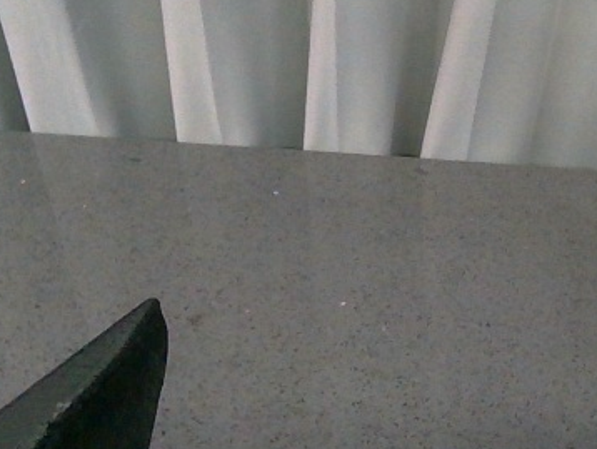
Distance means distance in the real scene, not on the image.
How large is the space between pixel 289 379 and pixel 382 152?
0.31 m

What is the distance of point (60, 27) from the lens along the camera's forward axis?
63.4cm

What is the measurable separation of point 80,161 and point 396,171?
0.32 metres

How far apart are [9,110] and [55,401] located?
2.481ft

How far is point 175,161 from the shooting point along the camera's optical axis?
0.69 m

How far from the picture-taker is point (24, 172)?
67.5 cm

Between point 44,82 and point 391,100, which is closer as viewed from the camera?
point 391,100

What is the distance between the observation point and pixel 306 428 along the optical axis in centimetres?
41.0

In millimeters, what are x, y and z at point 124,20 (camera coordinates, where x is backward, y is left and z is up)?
(-650, 166, 196)

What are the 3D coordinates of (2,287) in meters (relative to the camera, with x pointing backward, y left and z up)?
(-0.533, 0.221, -0.047)

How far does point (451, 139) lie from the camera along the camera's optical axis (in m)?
0.64

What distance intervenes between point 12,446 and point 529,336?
436 millimetres

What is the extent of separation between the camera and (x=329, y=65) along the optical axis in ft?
1.98

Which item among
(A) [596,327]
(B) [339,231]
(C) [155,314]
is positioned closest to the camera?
(C) [155,314]

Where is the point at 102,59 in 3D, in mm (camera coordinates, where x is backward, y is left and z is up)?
(-667, 190, 162)

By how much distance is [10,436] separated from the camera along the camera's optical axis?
0.07 metres

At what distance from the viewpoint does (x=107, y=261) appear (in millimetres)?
554

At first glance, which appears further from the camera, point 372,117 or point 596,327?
point 372,117

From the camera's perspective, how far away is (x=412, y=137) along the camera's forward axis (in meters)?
0.67

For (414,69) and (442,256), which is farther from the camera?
(414,69)

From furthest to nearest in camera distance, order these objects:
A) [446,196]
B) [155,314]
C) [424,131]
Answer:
1. [424,131]
2. [446,196]
3. [155,314]

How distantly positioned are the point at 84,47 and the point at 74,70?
2.7cm

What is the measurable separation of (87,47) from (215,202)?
19.8 cm
